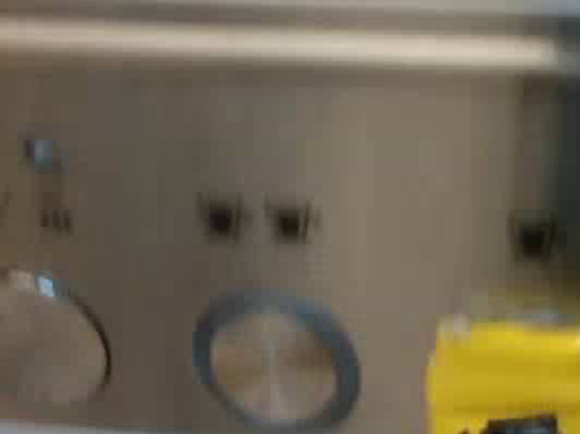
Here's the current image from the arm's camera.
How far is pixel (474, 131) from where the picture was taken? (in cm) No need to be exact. 14
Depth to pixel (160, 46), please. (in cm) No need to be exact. 14
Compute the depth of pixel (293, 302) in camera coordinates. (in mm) 152
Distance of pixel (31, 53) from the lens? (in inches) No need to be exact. 6
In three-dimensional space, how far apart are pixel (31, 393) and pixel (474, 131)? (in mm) 69
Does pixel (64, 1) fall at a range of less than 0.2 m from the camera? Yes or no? Yes.
